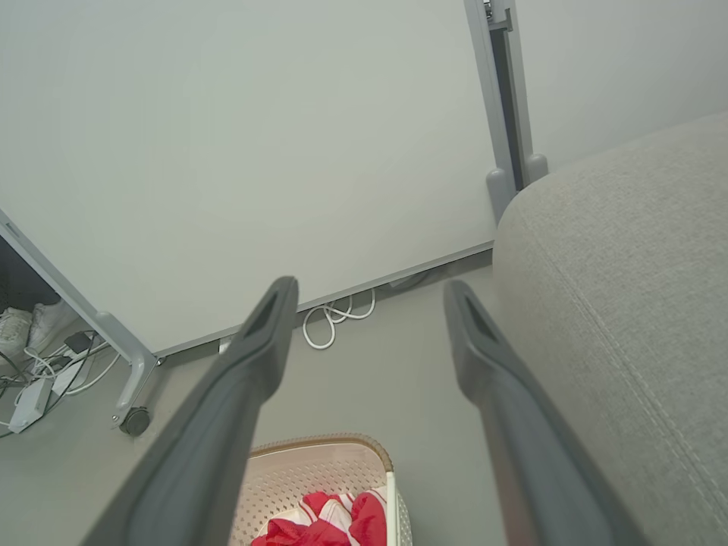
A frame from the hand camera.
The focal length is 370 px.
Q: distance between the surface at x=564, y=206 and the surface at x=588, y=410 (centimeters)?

My estimate is 20.4 cm.

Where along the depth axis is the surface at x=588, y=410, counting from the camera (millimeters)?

259 mm or so.

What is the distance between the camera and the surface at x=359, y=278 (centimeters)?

Looks like 86.0 cm.

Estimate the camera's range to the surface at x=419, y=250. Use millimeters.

It's 822 mm away.

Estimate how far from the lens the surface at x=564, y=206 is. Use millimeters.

Close to 367 mm.

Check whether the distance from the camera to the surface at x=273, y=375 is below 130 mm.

yep

